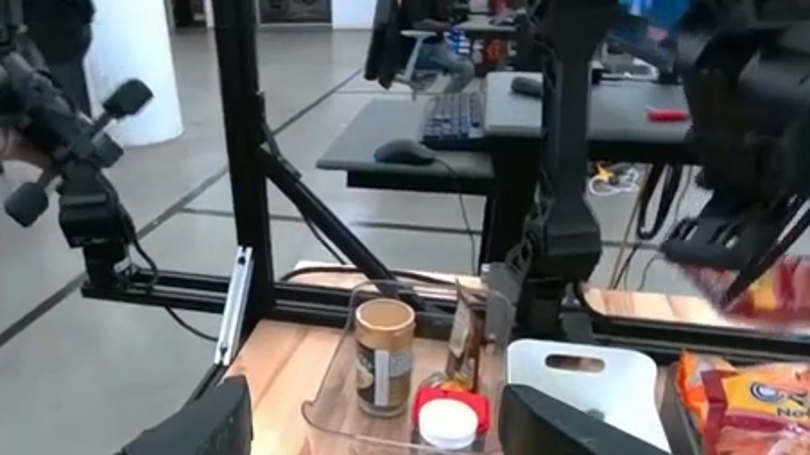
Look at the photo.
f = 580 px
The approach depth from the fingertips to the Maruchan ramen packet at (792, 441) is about 24.2 cm.
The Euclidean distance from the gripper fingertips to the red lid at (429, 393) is 42.2 cm.
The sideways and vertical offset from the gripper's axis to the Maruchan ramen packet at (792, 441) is 30.8 cm to the right and 16.7 cm down.
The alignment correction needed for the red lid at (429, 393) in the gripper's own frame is 8.2 cm to the right and 19.6 cm down.
